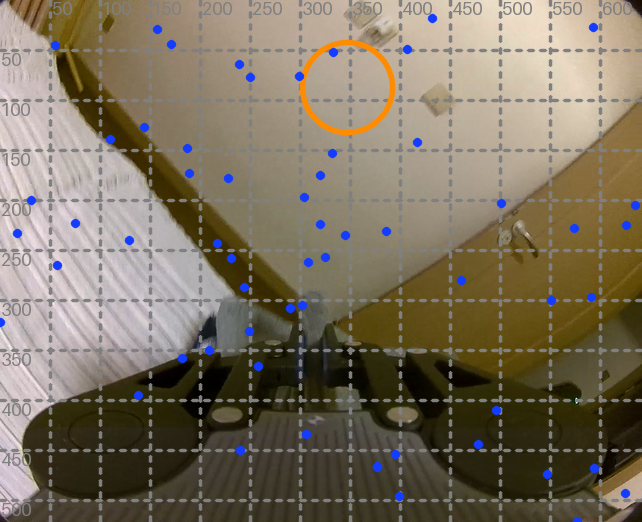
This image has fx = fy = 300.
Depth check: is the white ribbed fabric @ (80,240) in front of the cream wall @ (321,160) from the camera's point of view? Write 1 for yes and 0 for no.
1

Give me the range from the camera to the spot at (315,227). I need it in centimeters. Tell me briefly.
Somewhere near 116.8 cm.

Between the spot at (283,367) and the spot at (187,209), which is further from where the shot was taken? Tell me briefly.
Probably the spot at (187,209).

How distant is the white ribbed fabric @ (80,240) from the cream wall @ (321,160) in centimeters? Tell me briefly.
Looks like 91.4 cm.

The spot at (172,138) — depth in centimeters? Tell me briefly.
Roughly 104.3 cm from the viewpoint.

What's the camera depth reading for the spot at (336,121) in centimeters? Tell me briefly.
95.4 cm or so.

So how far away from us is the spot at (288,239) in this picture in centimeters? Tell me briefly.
Estimated at 121.1 cm.

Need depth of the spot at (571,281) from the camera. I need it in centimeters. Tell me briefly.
Roughly 90.5 cm from the viewpoint.

